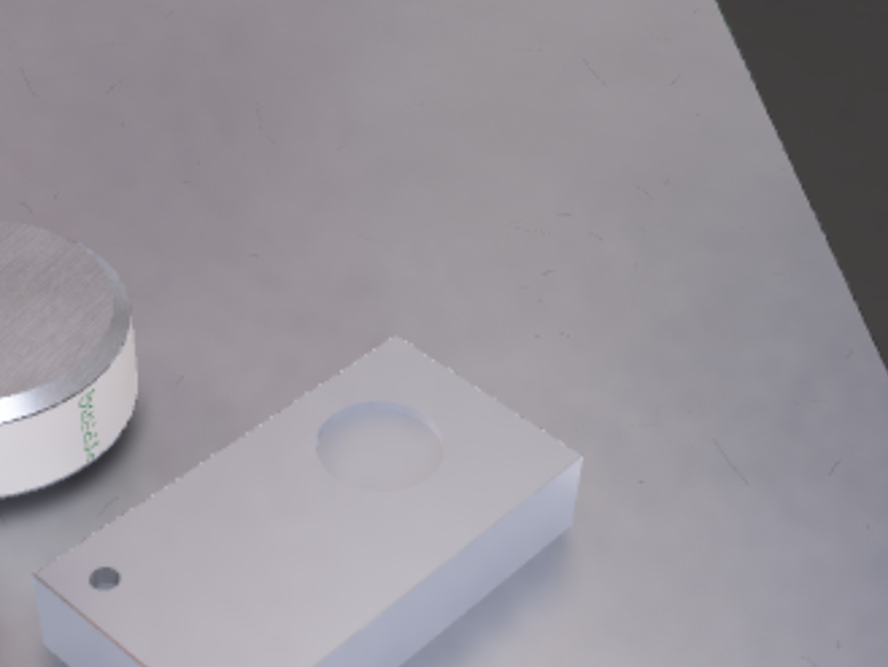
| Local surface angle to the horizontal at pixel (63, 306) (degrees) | 0 |
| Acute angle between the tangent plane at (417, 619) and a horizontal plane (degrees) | 90 |
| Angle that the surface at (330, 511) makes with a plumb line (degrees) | 90 |
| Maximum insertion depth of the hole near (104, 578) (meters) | 0.006 |
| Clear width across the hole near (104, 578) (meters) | 0.007 |
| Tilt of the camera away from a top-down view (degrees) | 50 |
